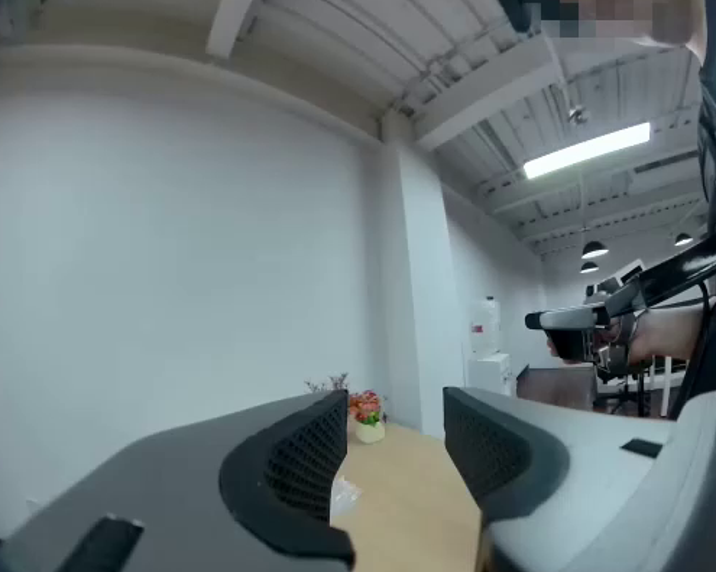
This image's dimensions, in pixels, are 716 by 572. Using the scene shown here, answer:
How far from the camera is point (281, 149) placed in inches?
47.55

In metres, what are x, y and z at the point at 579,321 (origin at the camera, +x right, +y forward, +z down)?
(0.277, 0.192, 0.048)

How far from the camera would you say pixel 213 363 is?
0.872m

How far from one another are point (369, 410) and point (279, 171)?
1.318 meters

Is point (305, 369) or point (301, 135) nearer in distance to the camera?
point (305, 369)

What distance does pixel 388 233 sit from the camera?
1.512m

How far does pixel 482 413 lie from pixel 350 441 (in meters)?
0.917

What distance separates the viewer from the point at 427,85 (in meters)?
1.378

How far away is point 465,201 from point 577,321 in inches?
111.23

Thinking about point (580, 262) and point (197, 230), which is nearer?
point (197, 230)

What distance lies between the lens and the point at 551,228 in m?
3.255

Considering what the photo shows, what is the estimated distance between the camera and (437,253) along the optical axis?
1.515 meters

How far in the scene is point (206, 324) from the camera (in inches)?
34.94

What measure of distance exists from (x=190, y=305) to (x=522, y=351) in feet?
14.034

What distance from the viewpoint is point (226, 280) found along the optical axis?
0.971m

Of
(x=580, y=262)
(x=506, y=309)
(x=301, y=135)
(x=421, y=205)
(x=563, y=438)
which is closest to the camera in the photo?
(x=563, y=438)

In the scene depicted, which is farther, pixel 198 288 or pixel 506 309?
pixel 506 309

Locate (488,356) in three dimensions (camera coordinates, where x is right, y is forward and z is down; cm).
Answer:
(101.9, 150.1, 57.3)

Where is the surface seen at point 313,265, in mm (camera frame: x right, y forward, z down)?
(-255, 1239, -118)

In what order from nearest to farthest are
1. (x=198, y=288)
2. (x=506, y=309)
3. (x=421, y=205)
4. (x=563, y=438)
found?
1. (x=563, y=438)
2. (x=198, y=288)
3. (x=421, y=205)
4. (x=506, y=309)

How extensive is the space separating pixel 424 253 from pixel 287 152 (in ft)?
3.643

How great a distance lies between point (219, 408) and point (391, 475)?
767 mm

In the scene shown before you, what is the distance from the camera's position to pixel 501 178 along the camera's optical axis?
2453 millimetres
